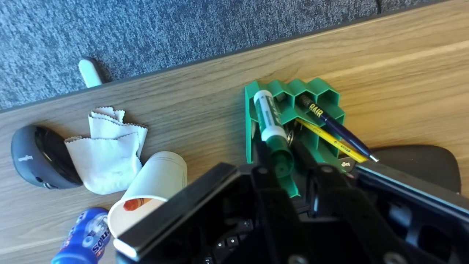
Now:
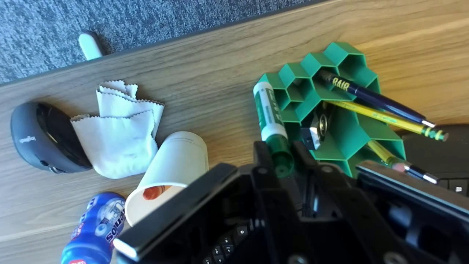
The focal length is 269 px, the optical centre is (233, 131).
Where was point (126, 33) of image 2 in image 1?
[124, 59]
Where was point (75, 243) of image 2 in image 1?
[64, 253]
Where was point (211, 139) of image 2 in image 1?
[191, 158]
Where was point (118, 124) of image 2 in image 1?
[106, 145]
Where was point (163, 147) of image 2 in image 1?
[146, 165]
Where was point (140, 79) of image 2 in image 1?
[127, 105]
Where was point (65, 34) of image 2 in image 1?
[66, 60]
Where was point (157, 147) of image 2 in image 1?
[141, 165]
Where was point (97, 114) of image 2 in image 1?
[88, 136]
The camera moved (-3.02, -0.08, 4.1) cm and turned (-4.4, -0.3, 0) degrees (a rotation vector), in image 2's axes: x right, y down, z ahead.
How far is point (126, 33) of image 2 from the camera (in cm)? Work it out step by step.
Match in image 1: (124, 59)
Lens distortion: small
Without the rotation = (124, 59) rotated by (4.4, 0.3, 0) degrees = (123, 37)
Parallax in y = 37 - 33 = 4 px, too small to triangulate
Estimated depth ≈ 98.6 cm
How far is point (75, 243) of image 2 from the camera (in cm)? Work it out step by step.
Match in image 1: (64, 253)
Lens distortion: small
Without the rotation = (64, 253) rotated by (4.4, 0.3, 0) degrees = (71, 229)
Parallax in y = 229 - 243 = -14 px
Pixels from centre = 229 - 131 = 98 px
Depth = (focal length * move down - pixels from centre * move ahead) / parallax = (269 * (-0.08) - 98 * 4.1) / (-14) = (-21.52 - 401.8) / (-14) = -423.32 / (-14) = 30.2 cm
